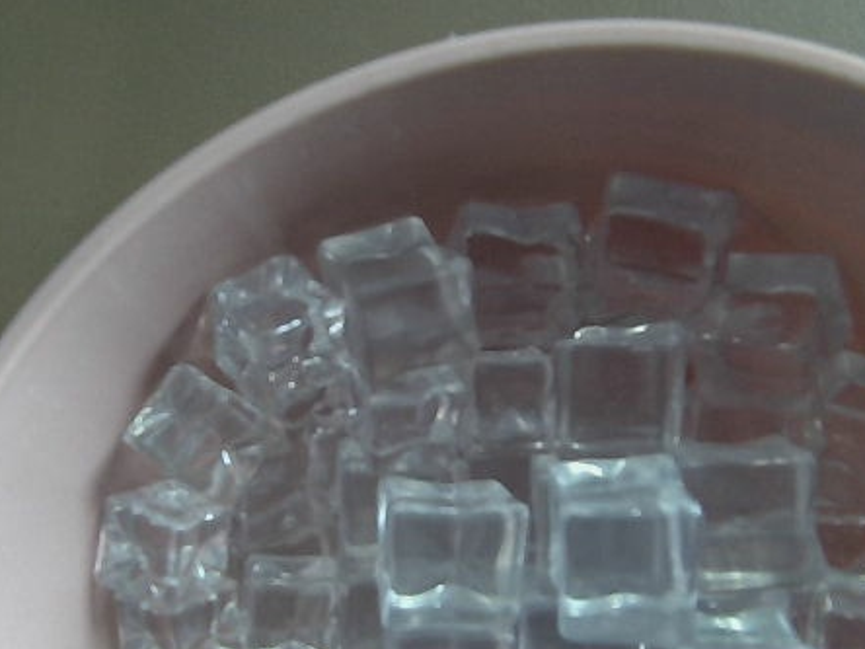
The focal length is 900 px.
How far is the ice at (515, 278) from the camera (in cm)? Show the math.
True span ≈ 2.6 cm
Edge pixels: (515, 207), (515, 345)
Span in pixels = 345 − 207 = 138 px
Distance = focal length × true span / span in pixels = 900 × 2.6 / 138 = 17.0 cm
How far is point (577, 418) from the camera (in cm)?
16.3
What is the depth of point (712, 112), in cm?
13.1
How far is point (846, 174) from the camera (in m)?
0.136
